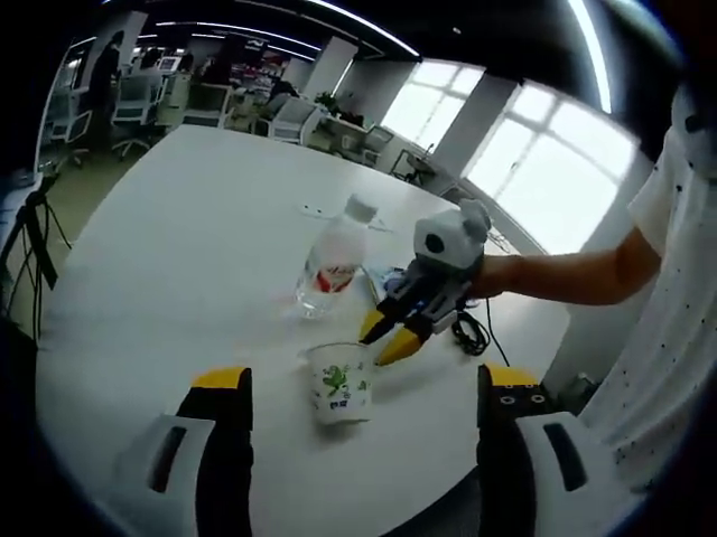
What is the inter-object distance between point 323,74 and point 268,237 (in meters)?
5.848

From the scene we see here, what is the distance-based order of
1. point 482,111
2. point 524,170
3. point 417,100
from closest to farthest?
point 524,170 < point 482,111 < point 417,100

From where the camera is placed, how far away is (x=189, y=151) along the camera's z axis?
0.488 meters

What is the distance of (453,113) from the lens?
2809 millimetres

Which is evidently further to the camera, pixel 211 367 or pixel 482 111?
pixel 482 111

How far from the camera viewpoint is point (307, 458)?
17.1 centimetres

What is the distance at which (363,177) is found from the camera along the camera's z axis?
96.8 cm

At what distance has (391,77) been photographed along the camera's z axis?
150.93 inches

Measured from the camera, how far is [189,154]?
1.560 ft

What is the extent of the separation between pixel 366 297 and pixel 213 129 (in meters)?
0.915

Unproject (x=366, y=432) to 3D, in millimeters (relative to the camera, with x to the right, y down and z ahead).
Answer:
(2, 191, 221)

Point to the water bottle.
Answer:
(331, 258)

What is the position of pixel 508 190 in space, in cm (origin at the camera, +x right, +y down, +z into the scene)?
(163.9, -85.8, 224.0)

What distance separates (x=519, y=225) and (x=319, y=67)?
5287mm

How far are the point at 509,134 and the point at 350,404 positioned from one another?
10.368 feet

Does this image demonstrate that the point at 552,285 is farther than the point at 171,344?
Yes

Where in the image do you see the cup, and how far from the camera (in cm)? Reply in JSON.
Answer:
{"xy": [340, 383], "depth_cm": 20.3}

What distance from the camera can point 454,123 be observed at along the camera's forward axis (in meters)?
2.728

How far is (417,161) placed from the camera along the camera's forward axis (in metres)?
2.945
